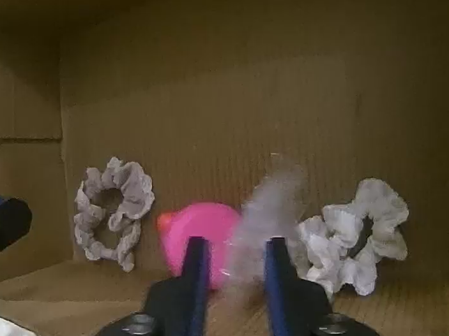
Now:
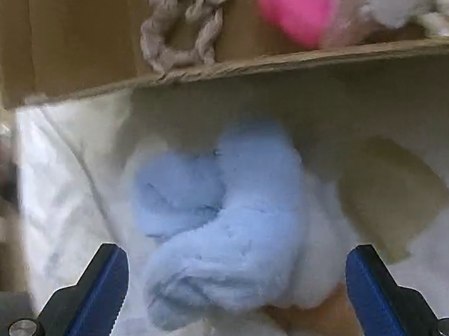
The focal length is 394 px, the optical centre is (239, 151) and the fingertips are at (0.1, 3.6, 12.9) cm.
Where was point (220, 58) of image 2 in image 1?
[138, 262]
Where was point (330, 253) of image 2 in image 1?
out of view
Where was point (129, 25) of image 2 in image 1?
[67, 208]
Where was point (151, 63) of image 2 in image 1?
[83, 249]
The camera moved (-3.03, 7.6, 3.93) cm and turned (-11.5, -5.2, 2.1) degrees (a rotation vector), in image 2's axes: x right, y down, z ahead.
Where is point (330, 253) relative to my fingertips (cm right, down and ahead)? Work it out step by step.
In image 1: out of view, so can't triangulate
Estimated depth ≈ 14.3 cm
Right of the camera ≈ 3.4 cm
Down from the camera ≈ 3.9 cm
Offset = (right, down, depth) − fingertips = (3.4, 3.9, 14.3) − (0.1, 3.6, 12.9) = (3.3, 0.3, 1.4) cm
Is that point where the fingertips would close? maybe
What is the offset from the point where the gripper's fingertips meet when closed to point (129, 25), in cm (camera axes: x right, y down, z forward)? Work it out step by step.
In image 1: (67, 208)
Lens distortion: too large to triangulate
Estimated depth ≈ 25.1 cm
Right of the camera ≈ -7.5 cm
Down from the camera ≈ -8.6 cm
Offset = (right, down, depth) − fingertips = (-7.5, -8.6, 25.1) − (0.1, 3.6, 12.9) = (-7.6, -12.2, 12.2) cm
Is that point where the fingertips would close? no
